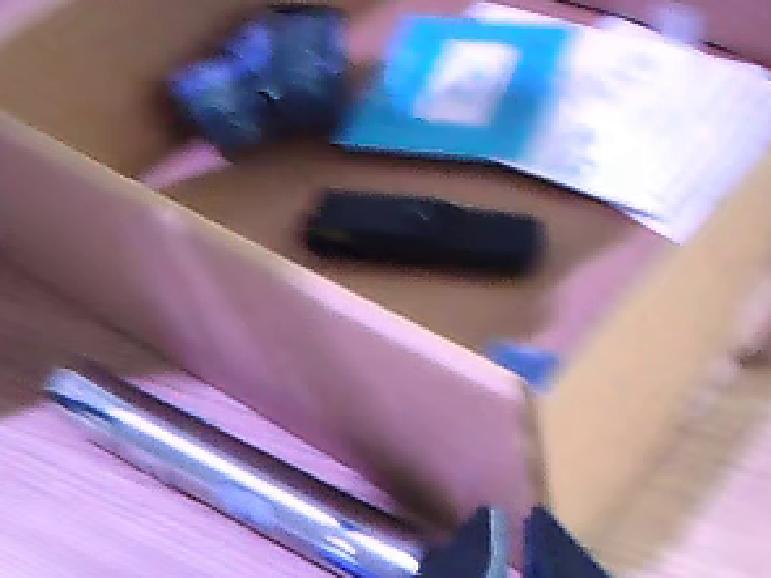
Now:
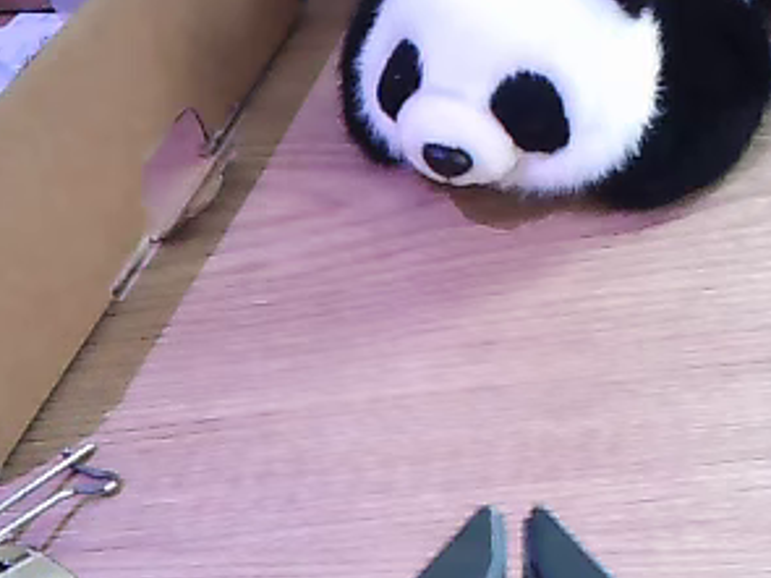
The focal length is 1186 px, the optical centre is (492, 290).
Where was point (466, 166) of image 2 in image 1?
out of view
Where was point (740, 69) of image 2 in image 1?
out of view
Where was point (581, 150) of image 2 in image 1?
out of view
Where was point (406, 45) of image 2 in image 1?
out of view
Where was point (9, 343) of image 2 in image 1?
[606, 466]
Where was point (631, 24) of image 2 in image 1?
out of view
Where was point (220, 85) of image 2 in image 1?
out of view
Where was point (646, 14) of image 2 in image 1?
out of view
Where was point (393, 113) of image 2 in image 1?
out of view
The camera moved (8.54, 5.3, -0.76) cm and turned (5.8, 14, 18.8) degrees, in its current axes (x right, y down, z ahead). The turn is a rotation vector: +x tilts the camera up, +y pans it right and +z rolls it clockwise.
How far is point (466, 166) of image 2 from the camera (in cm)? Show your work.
Match in image 1: out of view, so can't triangulate
Depth ~ 28.3 cm
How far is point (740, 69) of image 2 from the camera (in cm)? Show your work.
Match in image 1: out of view, so can't triangulate
Depth ~ 30.5 cm
